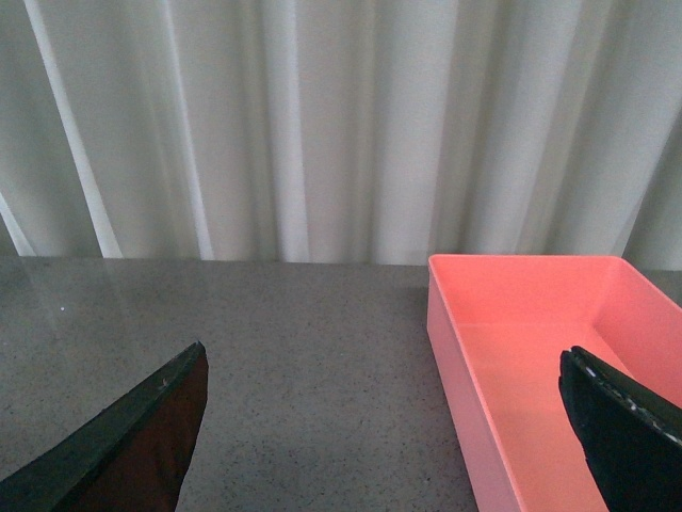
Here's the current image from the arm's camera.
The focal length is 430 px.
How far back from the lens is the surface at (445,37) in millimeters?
522
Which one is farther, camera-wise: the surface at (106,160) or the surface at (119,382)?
surface at (106,160)
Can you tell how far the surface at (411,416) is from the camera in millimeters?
437
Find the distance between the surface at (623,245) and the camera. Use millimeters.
650
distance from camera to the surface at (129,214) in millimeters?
686
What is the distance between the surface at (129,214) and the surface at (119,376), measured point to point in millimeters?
303
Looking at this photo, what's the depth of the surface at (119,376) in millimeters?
484
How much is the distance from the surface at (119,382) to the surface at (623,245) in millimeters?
726
